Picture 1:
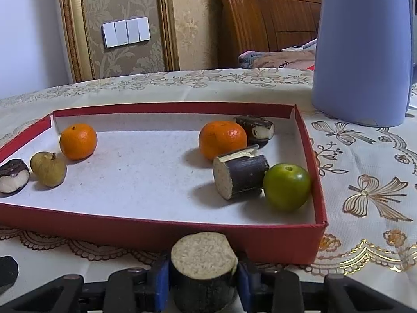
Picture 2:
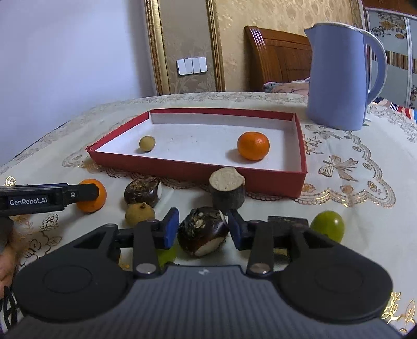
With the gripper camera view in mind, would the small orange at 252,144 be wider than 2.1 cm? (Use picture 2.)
Yes.

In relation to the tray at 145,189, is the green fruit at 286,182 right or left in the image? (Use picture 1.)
Right.

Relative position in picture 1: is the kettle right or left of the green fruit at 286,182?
Right.

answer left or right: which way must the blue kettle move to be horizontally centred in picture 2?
Left.

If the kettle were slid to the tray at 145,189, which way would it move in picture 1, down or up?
Down.

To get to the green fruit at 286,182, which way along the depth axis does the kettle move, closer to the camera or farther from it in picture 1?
Closer.

